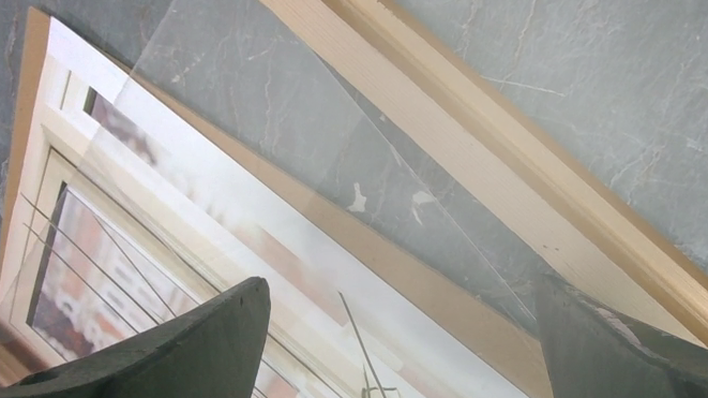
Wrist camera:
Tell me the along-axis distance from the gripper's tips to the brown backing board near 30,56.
11.5 centimetres
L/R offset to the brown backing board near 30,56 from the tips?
Left: 16.9 centimetres
